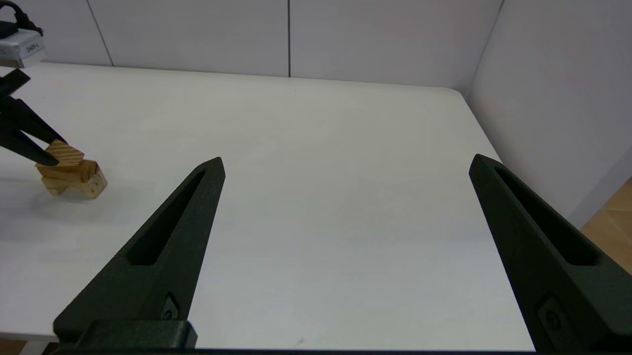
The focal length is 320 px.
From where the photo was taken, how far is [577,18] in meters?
0.43

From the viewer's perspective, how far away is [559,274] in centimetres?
7.5

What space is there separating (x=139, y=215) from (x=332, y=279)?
253 mm

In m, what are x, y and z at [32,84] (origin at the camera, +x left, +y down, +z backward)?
(0.582, -0.197, -0.651)

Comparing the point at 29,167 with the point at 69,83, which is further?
the point at 69,83

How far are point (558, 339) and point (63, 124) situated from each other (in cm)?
69.7

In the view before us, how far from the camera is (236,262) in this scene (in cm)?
35.2

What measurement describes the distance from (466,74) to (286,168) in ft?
1.60

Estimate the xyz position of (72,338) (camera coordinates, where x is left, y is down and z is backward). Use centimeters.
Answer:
(4.7, 3.1, -6.2)

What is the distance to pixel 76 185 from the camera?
396 mm

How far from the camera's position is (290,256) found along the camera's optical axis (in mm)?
361

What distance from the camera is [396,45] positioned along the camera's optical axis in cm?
66.7

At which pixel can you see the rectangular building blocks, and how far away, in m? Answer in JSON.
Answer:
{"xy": [66, 171], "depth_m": 0.384}

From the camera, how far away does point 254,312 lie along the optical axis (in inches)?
12.18

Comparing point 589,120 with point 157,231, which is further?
point 589,120

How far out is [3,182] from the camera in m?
0.43

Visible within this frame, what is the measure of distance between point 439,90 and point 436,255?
477mm
